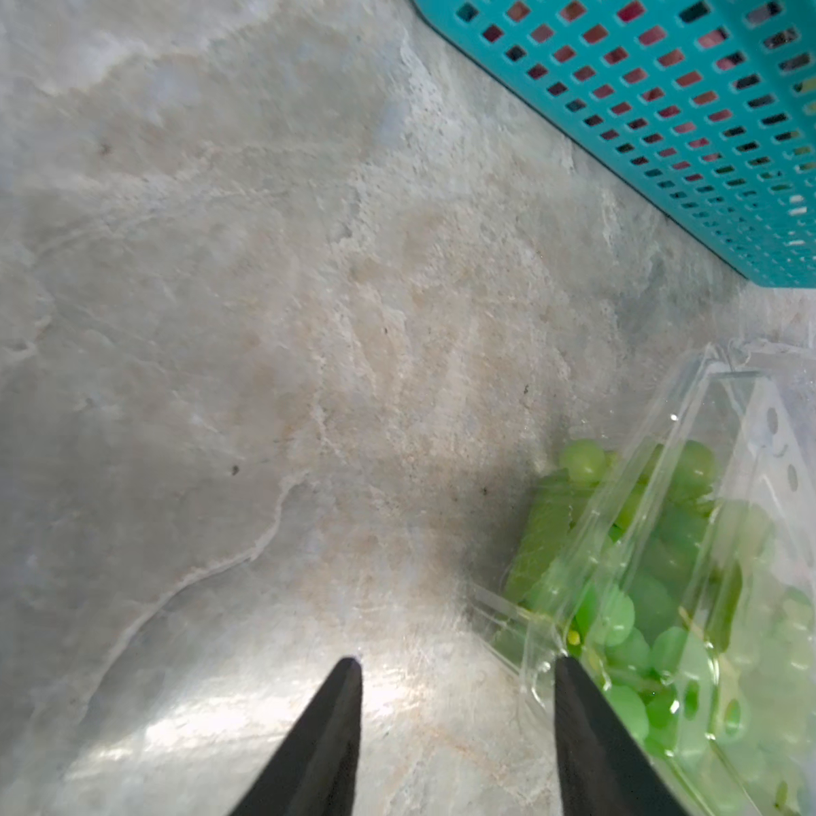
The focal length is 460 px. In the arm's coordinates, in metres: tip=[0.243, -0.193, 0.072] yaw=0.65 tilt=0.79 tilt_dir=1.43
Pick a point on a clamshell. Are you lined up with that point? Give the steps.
Clamshell: at (806, 437)
Where the gripper would land if it went straight down: (351, 598)
Error right in the image ~ 0.366 m
Error up in the image ~ 0.047 m
Image right, in the arm's axes = (cos(yaw), sin(yaw)) = (cos(0.65), sin(0.65)) = (0.796, 0.605)
Image up, in the arm's axes = (-sin(yaw), cos(yaw)) = (-0.605, 0.796)
Move = error right * image right + error up * image up = 0.366 * (0.796, 0.605) + 0.047 * (-0.605, 0.796) = (0.263, 0.259) m
Target = tip + move = (0.243, -0.193) + (0.263, 0.259) = (0.506, 0.066) m
Distance to move = sqrt(0.263**2 + 0.259**2) = 0.369 m
Lined up (within 0.02 m)? 0.369 >= 0.02, so no
